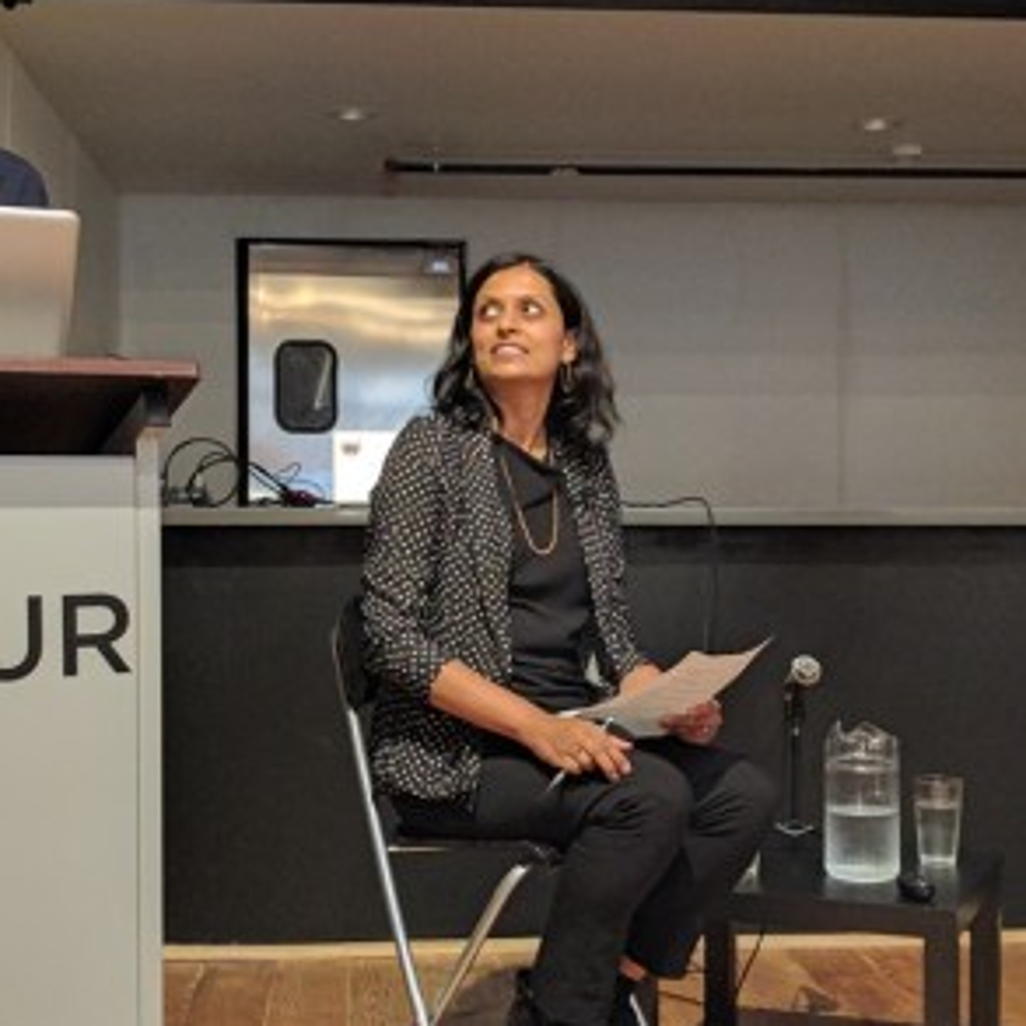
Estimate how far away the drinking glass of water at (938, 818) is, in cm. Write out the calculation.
Opposite edges: (938, 773), (938, 876)
Real size ≈ 18.2 cm
Size in pixels = 876 − 773 = 103 px
Focal length ≈ 1530 px
Depth = focal length × real size / size in pixels = 1530 × 18.2 / 103 = 270.3 cm
